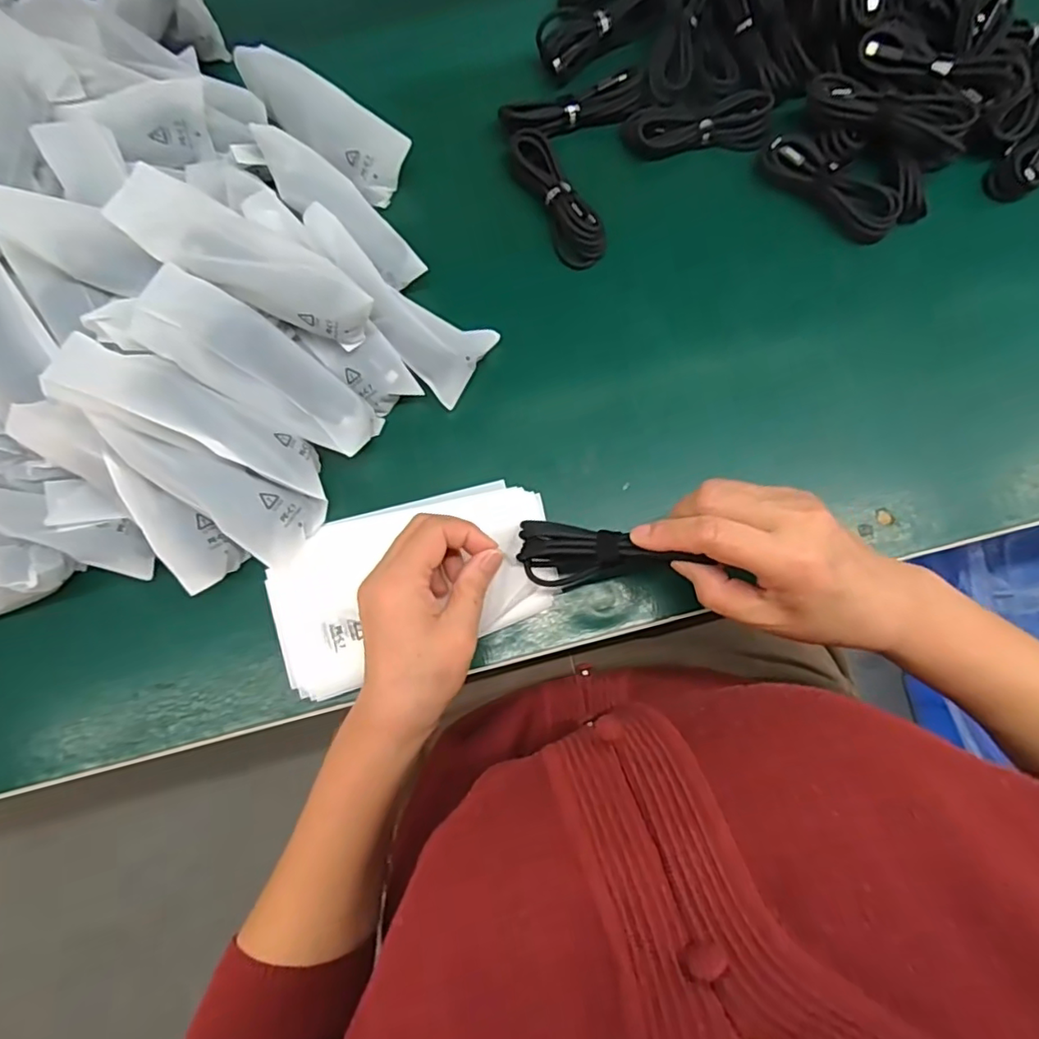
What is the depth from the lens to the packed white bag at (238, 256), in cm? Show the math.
Edge pixels: (116, 193), (366, 326)
Real size parallel to the image plane ≈ 17.1 cm
Apparent size = √((366 − 116)² + (326 − 193)²) = 283 px
Focal length ≈ 580 px
Depth = focal length × real size / apparent size = 580 × 17.1 / 283 = 35.0 cm
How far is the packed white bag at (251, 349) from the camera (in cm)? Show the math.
Edge pixels: (111, 301), (373, 437)
Real size parallel to the image plane ≈ 18.5 cm
Apparent size = √((373 − 111)² + (437 − 301)²) = 295 px
Depth = focal length × real size / apparent size = 580 × 18.5 / 295 = 36.4 cm
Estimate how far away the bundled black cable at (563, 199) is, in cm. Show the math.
Edge pixels: (515, 131), (592, 266)
Real size parallel to the image plane ≈ 11.6 cm
Apparent size = √((592 − 515)² + (266 − 131)²) = 155 px
Depth = focal length × real size / apparent size = 580 × 11.6 / 155 = 43.4 cm
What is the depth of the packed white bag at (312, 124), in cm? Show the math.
Edge pixels: (234, 48), (398, 187)
Real size parallel to the image plane ≈ 16.0 cm
Apparent size = √((398 − 234)² + (187 − 48)²) = 215 px
Depth = focal length × real size / apparent size = 580 × 16.0 / 215 = 43.2 cm
